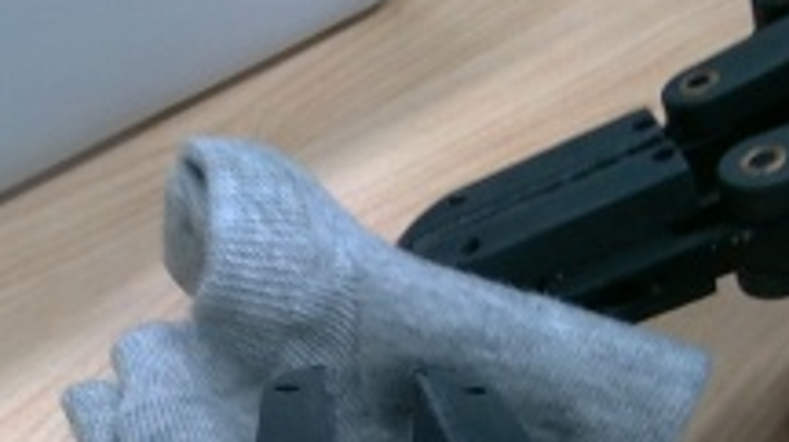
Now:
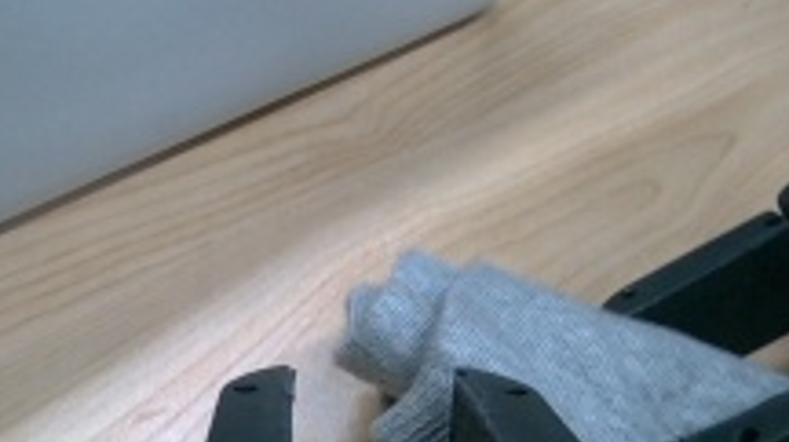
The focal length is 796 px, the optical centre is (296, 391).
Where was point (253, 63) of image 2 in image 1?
[100, 86]
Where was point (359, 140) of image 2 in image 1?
hidden
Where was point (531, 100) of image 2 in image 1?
[428, 89]
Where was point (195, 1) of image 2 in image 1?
[4, 32]
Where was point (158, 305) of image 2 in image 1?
out of view
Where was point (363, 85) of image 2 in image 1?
[245, 93]
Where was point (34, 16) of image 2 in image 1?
out of view
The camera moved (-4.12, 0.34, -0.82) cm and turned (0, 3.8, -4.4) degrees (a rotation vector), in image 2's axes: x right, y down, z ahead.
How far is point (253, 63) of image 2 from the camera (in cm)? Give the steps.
Match in image 1: (100, 86)
Lens distortion: small
Without the rotation = (100, 86) rotated by (0, -3.8, 4.4) degrees = (68, 64)
Parallax in x = 68 − 253 = -185 px
Pixels from centre = 68 − 296 = -228 px
Depth = (focal length × move right − pixels from centre × move ahead) / parallax = (796 × (-4.12) − (-228) × (-0.82)) / (-185) = (-3279.52 − 186.96) / (-185) = -3466.48 / (-185) = 18.7 cm
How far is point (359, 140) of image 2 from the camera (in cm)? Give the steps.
Match in image 1: hidden, so can't triangulate
Depth ≈ 20.8 cm
